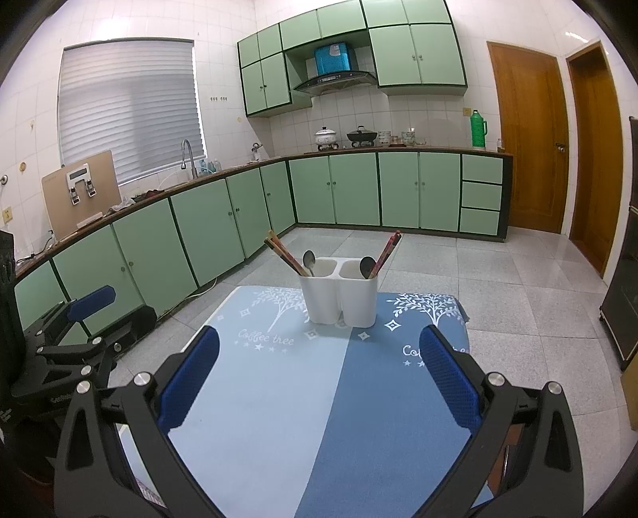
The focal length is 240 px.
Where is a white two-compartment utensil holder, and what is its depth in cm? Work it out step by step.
Pixel: (337, 288)
Opposite edges: (302, 289), (376, 294)
Span in pixels = √((376 − 302)² + (294 − 289)²) = 74 px
Actual span ≈ 14.0 cm
Depth = focal length × actual span / span in pixels = 240 × 14.0 / 74 = 45.4 cm
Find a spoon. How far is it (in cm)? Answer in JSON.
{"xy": [309, 258], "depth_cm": 49.4}
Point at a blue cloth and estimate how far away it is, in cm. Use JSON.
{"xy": [309, 419], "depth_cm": 30.6}
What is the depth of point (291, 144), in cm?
279.5
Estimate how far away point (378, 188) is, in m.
2.071
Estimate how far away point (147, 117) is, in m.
1.408
